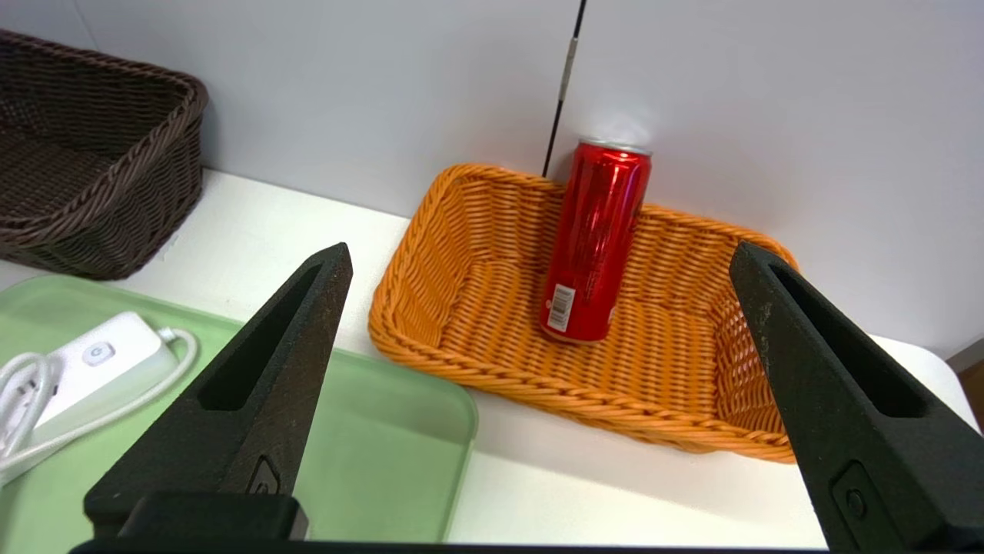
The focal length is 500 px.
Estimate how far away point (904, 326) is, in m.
0.456
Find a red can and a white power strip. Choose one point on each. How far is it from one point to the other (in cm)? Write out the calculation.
Red can: at (610, 174), depth ≈ 34.2 cm
White power strip: at (118, 360), depth ≈ 33.6 cm
Gap across the image ≈ 35.9 cm
Depth gap = 34.2 − 33.6 = 0.6 cm
Total distance = √(gap across the image² + depth gap²) = √(35.9² + 0.6²) = 35.9 cm
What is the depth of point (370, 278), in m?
0.450
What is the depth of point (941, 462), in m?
0.065
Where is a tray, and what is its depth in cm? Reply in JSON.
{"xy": [394, 424], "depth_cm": 36.2}
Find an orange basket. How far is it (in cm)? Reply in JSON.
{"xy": [664, 385], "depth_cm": 39.5}
